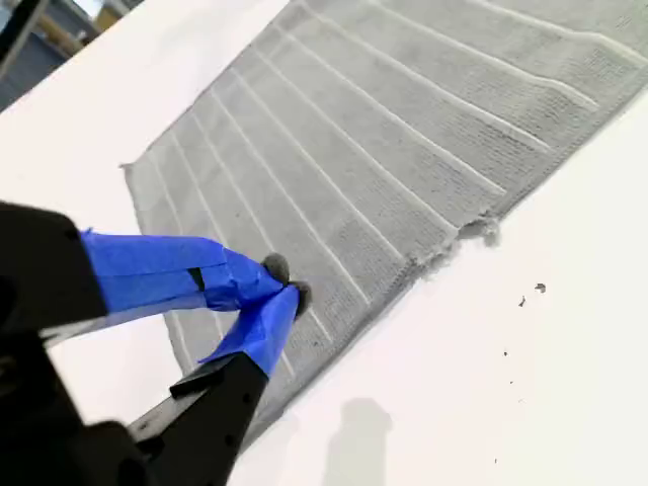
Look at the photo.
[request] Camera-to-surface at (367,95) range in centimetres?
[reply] 26.3
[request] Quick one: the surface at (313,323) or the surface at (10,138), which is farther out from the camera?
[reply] surface at (10,138)
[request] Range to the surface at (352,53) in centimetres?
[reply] 28.7
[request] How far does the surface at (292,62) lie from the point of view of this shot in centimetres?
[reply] 32.3
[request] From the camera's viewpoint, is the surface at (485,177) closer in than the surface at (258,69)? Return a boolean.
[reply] true
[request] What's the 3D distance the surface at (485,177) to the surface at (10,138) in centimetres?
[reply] 63.2
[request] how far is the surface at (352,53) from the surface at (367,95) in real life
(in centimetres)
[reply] 4.2
